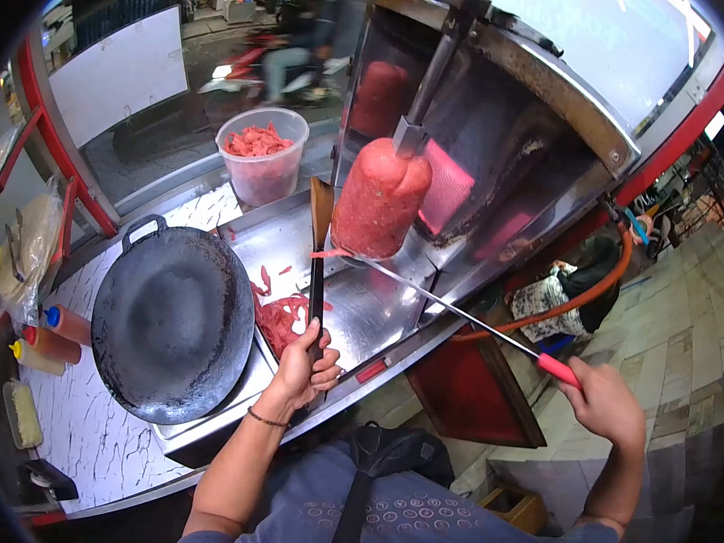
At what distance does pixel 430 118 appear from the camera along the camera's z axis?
0.41 meters

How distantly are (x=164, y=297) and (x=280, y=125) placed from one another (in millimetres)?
499

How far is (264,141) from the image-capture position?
569mm

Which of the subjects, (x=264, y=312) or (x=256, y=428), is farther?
(x=264, y=312)

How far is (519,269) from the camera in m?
0.56

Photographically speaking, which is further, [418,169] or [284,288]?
[284,288]

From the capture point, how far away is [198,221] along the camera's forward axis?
0.62m

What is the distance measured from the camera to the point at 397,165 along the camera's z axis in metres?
0.33

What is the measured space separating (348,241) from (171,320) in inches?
12.94

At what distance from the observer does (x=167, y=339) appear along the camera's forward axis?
0.37 meters

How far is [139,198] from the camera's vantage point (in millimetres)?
609

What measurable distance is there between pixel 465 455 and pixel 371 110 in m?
1.83

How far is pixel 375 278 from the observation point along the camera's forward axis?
23.68 inches

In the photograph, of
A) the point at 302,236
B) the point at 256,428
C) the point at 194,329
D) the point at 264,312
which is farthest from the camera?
the point at 302,236

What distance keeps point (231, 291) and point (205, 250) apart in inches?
3.74

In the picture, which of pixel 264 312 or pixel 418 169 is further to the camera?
pixel 264 312

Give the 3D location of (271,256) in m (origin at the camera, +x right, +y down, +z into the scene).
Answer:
(-0.195, -0.034, 0.582)

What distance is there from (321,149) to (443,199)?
0.47 metres

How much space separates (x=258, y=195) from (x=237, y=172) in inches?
3.48

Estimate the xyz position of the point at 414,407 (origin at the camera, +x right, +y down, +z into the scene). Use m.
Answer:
(0.288, 0.757, 1.407)

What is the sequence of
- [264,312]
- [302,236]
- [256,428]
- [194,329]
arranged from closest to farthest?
[256,428] → [194,329] → [264,312] → [302,236]

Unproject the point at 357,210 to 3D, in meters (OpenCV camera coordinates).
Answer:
(-0.007, -0.087, 0.387)

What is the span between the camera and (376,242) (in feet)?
1.41
